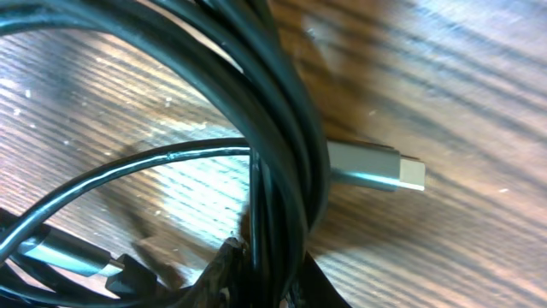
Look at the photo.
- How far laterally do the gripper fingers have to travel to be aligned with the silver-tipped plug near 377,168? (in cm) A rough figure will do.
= right: 3
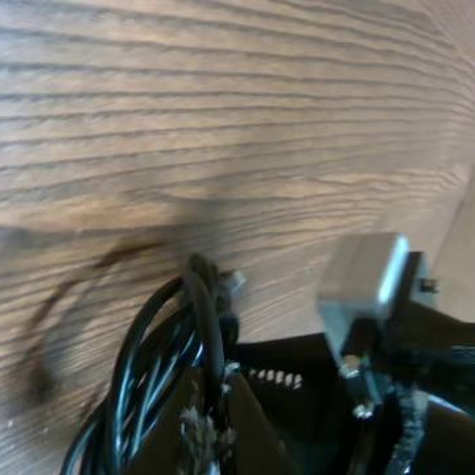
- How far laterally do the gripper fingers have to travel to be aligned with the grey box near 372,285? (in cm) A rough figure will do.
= right: 5
